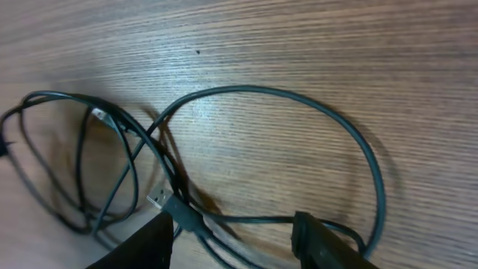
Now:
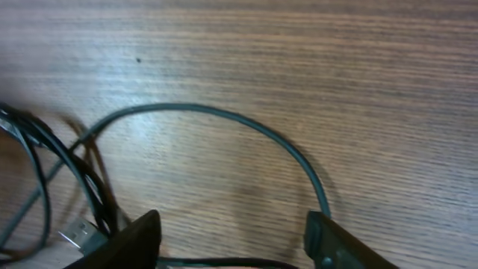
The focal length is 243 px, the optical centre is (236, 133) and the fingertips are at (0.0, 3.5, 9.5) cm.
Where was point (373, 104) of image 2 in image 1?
[430, 68]
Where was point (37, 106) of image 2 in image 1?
[121, 99]
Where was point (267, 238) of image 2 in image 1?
[320, 204]
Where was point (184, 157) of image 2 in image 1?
[241, 133]
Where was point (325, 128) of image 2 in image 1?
[376, 97]
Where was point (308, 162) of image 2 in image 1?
[359, 132]
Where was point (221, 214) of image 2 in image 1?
[277, 183]
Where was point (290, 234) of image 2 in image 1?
[342, 200]
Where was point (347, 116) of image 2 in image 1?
[400, 83]
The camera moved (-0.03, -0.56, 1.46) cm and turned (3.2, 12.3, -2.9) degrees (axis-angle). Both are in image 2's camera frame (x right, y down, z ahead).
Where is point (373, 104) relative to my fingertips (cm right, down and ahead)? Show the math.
Same point in image 1: (430, 68)
Lens distortion: small, but there's too little parallax to triangulate reliably
Depth by eye ~ 12.2 cm
Right of the camera = (x - centre x) * depth / focal length = (373 - 236) * 12.2 / 243 = 6.9 cm
Down from the camera = (y - centre y) * depth / focal length = (104 - 133) * 12.2 / 243 = -1.5 cm
Offset = (right, down, depth) - fingertips = (6.9, -1.5, 12.2) - (0.0, 3.5, 9.5) = (6.9, -5.0, 2.7) cm
Between the fingers? no
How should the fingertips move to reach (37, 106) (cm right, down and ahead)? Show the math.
Same point in image 1: (121, 99)
Lens distortion: small, but there's too little parallax to triangulate reliably
Depth by eye ~ 15.9 cm
Right of the camera ~ -13.2 cm
Down from the camera ~ -1.8 cm
Offset = (right, down, depth) - fingertips = (-13.2, -1.8, 15.9) - (0.0, 3.5, 9.5) = (-13.2, -5.3, 6.4) cm
Between the fingers? no
